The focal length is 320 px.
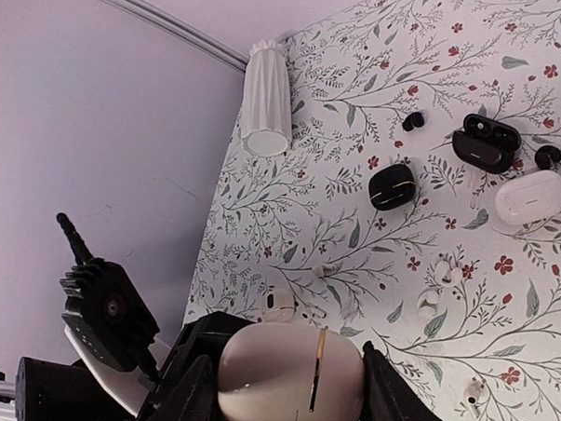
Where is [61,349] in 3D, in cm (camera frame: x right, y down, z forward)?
(-46.6, 29.7, 52.2)

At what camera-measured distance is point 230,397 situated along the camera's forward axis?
0.076 metres

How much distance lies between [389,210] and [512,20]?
0.275 meters

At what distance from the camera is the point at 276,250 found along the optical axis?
1.517ft

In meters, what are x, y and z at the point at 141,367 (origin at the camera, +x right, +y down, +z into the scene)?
(-0.075, 0.085, 0.146)

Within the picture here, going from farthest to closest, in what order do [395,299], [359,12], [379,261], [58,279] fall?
[58,279] > [359,12] > [379,261] > [395,299]

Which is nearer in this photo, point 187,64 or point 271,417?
point 271,417

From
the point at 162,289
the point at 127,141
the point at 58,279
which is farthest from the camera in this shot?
the point at 162,289

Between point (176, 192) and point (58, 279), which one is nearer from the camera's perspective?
point (58, 279)

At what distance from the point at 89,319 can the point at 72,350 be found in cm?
61.6

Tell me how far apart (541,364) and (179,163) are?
718mm

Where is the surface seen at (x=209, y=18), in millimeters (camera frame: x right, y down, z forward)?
(-161, -431, 613)

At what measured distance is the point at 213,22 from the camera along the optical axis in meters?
0.630

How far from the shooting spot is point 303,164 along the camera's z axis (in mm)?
470

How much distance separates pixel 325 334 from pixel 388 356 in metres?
0.249

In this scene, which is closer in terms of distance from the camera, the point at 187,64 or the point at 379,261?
the point at 379,261

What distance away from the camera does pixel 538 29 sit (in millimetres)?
225

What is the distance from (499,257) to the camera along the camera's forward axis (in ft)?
0.753

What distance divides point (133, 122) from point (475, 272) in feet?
2.184

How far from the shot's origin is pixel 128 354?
129 millimetres

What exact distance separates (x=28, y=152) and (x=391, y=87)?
2.133 feet

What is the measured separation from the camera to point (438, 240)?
0.281m

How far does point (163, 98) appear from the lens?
25.88 inches
